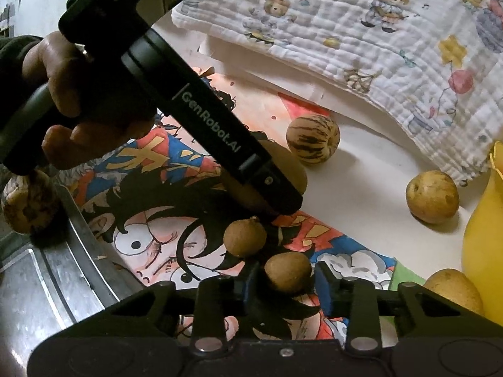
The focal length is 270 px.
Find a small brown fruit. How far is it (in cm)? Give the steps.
Location: (288, 272)
Edge pixels: (283, 253), (296, 292)
Size in the image = sqrt((296 - 283)^2 + (292 - 253)^2) = 41 px
Real size ≈ 2.5 cm
Depth = focal length * real size / size in the image = 270 * 2.5 / 41 = 16.5 cm
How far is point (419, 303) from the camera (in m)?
0.075
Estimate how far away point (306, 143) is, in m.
0.239
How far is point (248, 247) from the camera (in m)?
0.164
